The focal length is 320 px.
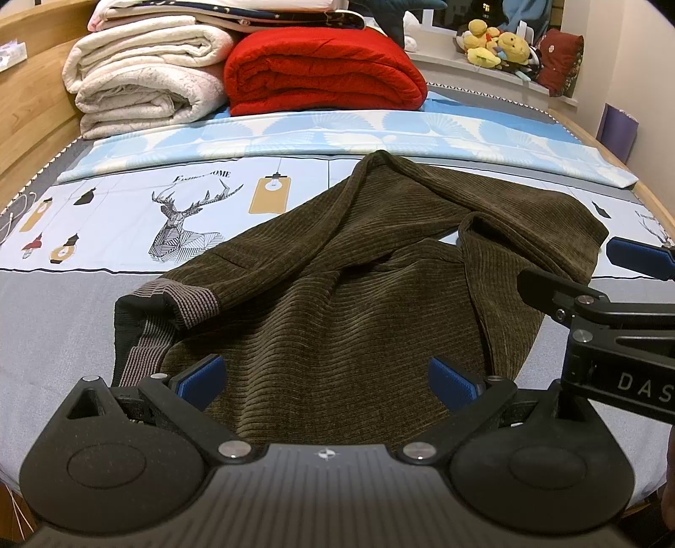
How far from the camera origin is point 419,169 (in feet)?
1.652

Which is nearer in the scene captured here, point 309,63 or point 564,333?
point 564,333

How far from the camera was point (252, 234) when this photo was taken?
1.357ft

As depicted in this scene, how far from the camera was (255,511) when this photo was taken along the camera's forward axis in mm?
43

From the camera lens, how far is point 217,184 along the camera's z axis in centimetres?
54.0

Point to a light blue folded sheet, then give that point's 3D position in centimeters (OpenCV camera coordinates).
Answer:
(338, 135), at (1.9, -34.6, 68.1)

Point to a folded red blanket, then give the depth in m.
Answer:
(325, 72), 0.697 m

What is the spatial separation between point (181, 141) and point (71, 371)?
0.637 metres

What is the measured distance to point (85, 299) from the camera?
351 mm

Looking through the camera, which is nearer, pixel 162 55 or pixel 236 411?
pixel 236 411

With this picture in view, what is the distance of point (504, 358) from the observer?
11.09 inches

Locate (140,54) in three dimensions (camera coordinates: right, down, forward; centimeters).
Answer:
(-56.4, -68.2, 61.5)

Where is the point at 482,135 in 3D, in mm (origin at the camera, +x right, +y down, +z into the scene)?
(439, -426, 755)

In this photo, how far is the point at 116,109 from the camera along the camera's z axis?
710 millimetres

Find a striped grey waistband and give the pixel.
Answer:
(169, 308)

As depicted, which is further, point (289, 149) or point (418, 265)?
point (289, 149)

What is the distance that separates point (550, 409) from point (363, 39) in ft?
3.021

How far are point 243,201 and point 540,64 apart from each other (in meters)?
1.642

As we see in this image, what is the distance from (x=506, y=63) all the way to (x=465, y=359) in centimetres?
156.9

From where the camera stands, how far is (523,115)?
102.0 centimetres
